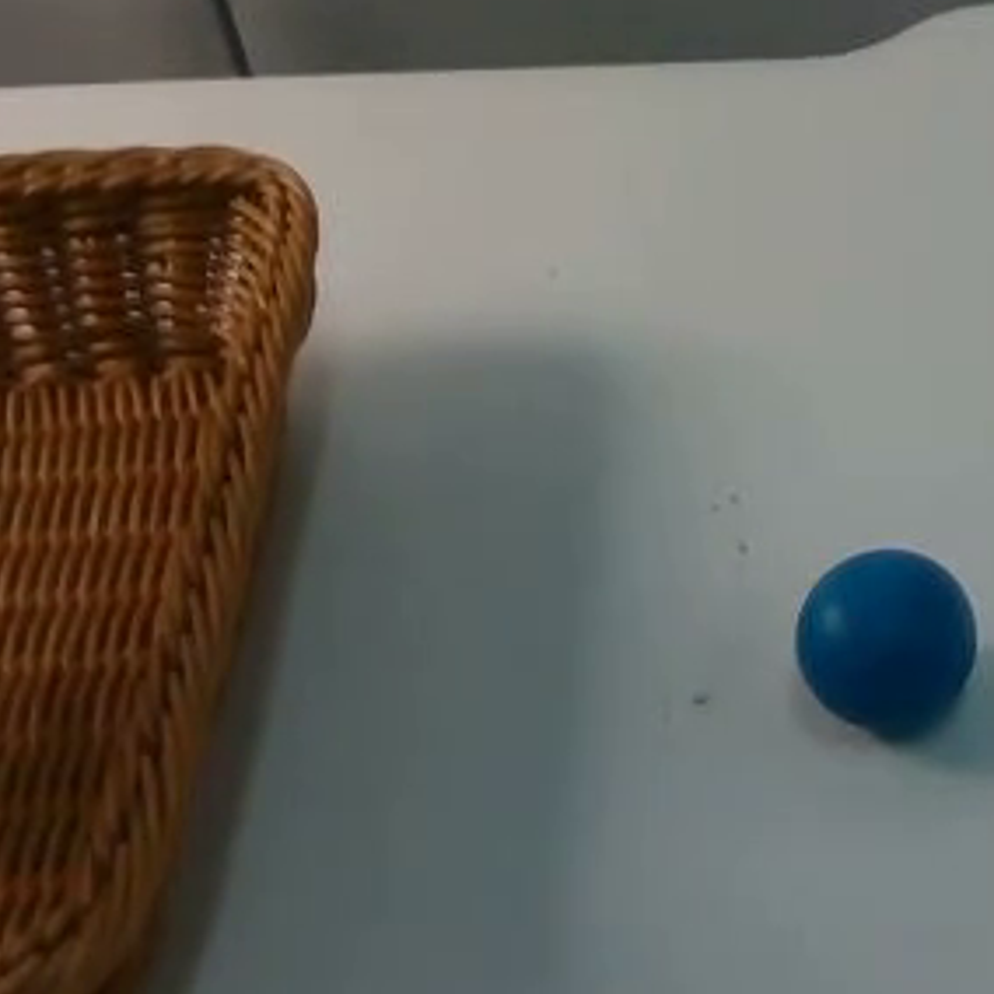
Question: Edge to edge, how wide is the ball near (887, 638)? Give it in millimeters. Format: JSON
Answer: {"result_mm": 44}

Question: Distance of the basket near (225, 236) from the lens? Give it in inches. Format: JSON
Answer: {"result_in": 24.4}

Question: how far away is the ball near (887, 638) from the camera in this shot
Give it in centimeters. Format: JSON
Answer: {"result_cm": 50.5}

